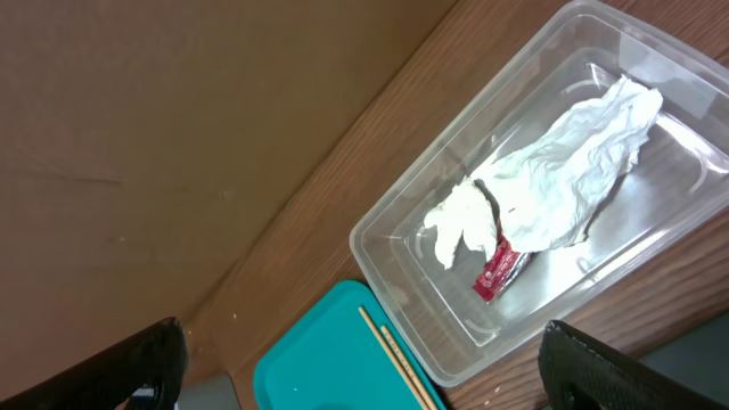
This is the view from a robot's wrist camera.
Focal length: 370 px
camera range to the point at (358, 113) ... 55.8cm
depth at the point at (726, 145) ... 30.7cm
foreground pick, the point at (152, 341) vs the point at (185, 320) ... the point at (152, 341)
the point at (62, 245) observed depth ... 45.9cm
the point at (390, 347) or the point at (330, 211) in front ... the point at (390, 347)
